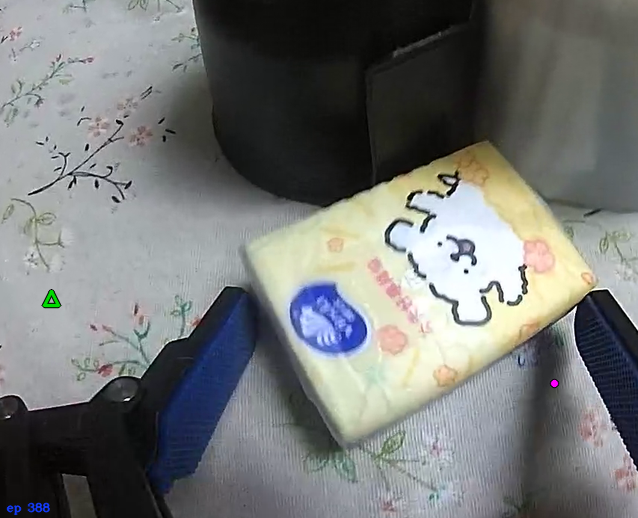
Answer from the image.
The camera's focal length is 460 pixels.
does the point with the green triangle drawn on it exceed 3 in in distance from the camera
yes
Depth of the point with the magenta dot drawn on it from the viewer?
Looks like 4.5 in.
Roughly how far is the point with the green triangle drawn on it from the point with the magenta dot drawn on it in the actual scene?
Around 6.0 in, point to point.
